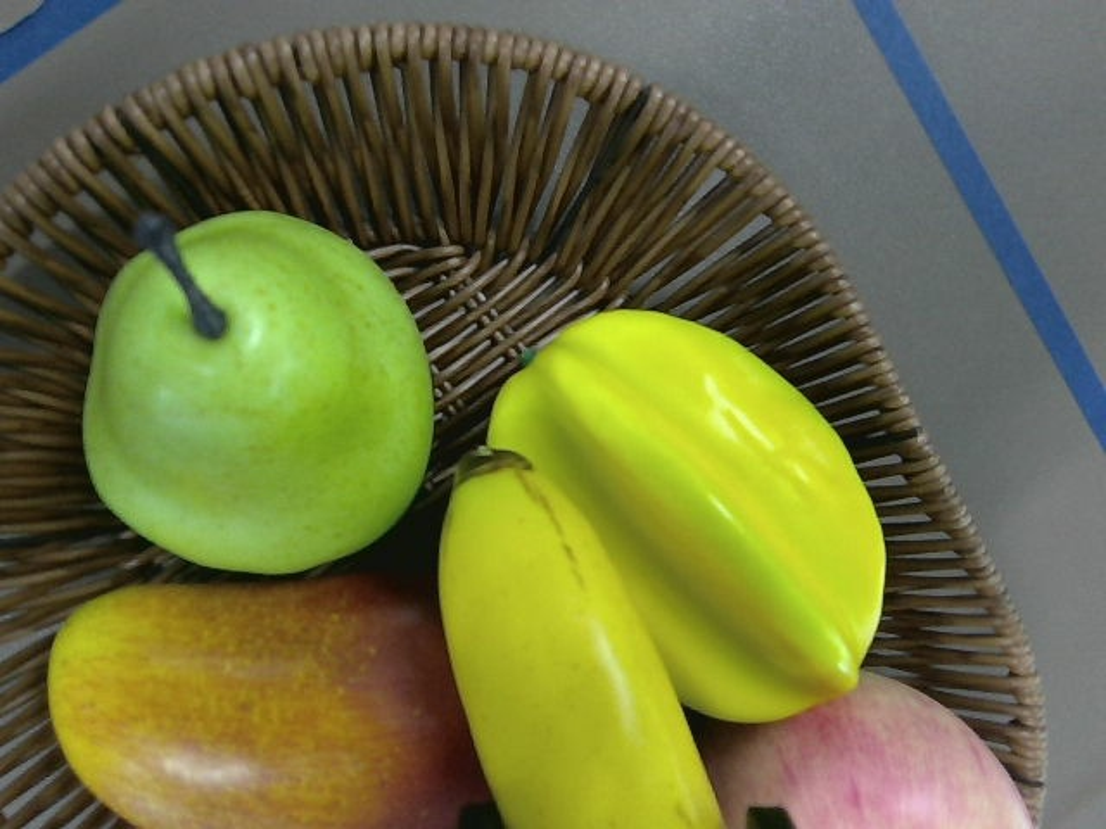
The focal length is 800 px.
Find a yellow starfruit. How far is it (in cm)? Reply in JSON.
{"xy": [723, 496], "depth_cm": 15.1}
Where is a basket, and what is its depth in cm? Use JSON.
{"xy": [531, 189], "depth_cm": 19.7}
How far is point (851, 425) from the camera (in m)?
0.200
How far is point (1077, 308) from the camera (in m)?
0.244
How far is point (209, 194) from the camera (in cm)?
18.1
